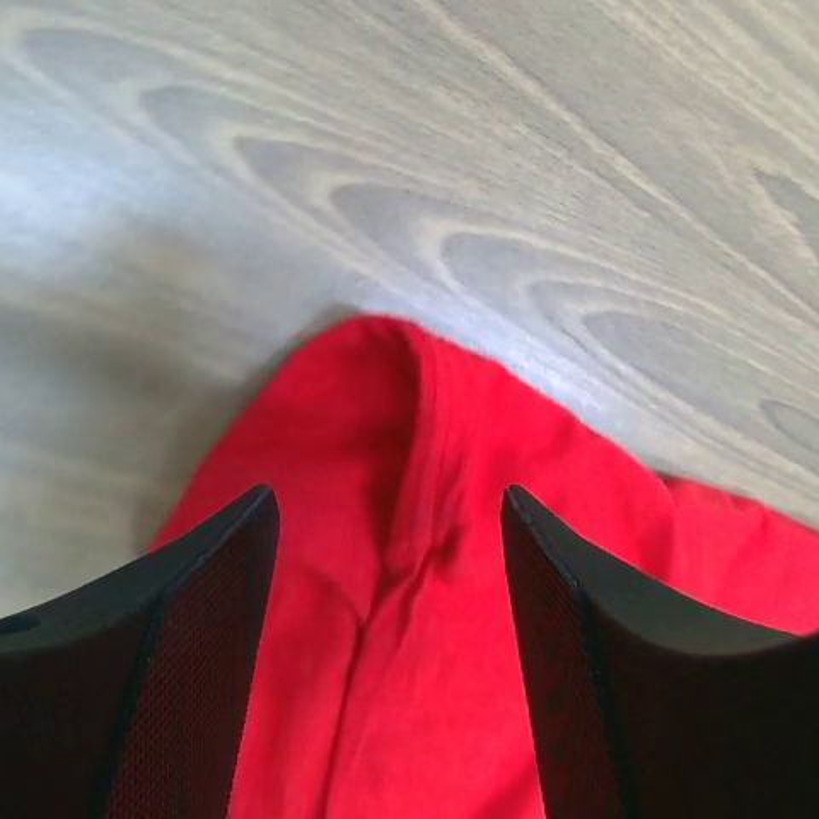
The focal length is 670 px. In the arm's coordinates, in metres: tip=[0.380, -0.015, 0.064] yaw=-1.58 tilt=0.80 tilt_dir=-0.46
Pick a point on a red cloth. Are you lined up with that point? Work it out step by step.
Red cloth: at (388, 435)
Spot straight below the gripper: (325, 458)
Gap right in the picture ~ 0.019 m
Gap up in the picture ~ 0.005 m
Picture right, in the arm's axes = (cos(yaw), sin(yaw)) = (cos(-1.58), sin(-1.58)) = (-0.009, -1.000)
Picture up, in the arm's axes = (-sin(yaw), cos(yaw)) = (1.000, -0.009)
Move = gap right * picture right + gap up * picture up = 0.019 * (-0.009, -1.000) + 0.005 * (1.000, -0.009) = (0.005, -0.019) m
Target = tip + move = (0.380, -0.015) + (0.005, -0.019) = (0.385, -0.034) m
Length of the move = sqrt(0.005**2 + (-0.019)**2) = 0.01965 m
Lined up (within 0.02 m)? 0.01965 < 0.02, so yes
